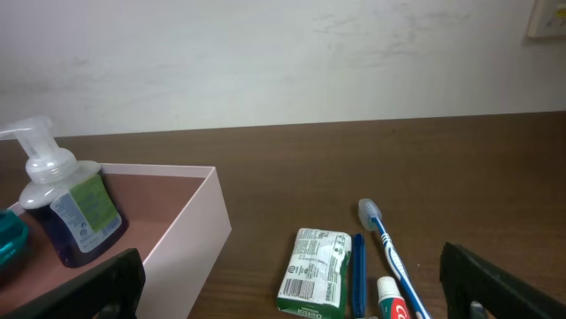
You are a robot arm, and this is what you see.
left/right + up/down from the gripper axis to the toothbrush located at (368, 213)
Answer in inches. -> 3.9 to the right; 4.8 down
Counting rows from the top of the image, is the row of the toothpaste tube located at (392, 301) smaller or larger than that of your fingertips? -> Larger
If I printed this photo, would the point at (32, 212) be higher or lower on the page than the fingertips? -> Higher
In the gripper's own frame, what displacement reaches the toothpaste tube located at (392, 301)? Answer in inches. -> 3.5 to the right; 5.1 down; 3.5 forward
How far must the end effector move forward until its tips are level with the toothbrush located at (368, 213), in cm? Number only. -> 20.1
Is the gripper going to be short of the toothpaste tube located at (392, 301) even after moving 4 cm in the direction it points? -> Yep
